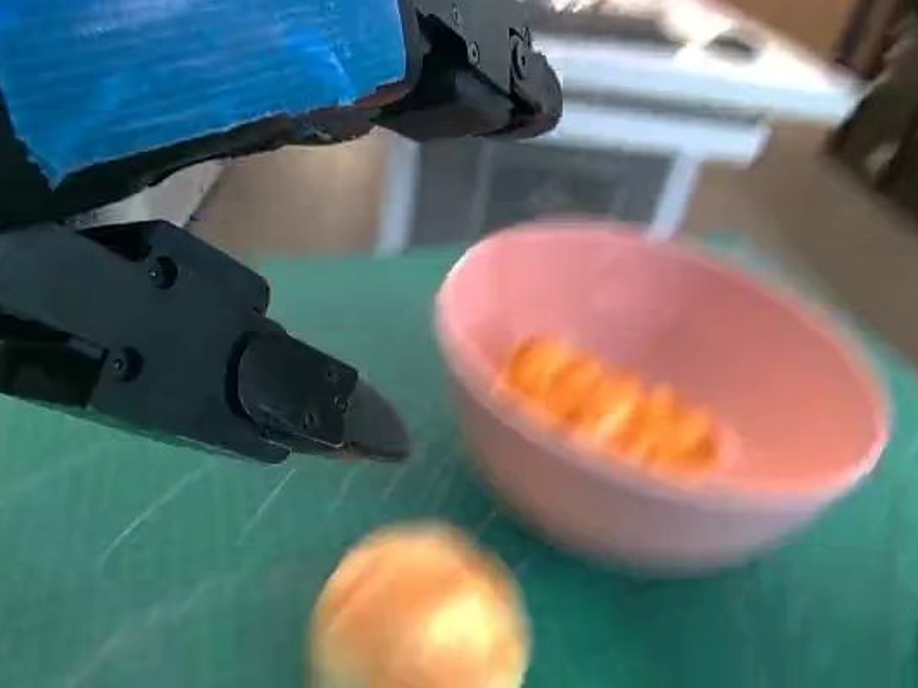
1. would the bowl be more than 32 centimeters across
nope
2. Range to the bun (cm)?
about 21.6 centimeters
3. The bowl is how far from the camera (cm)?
about 35.2 centimeters
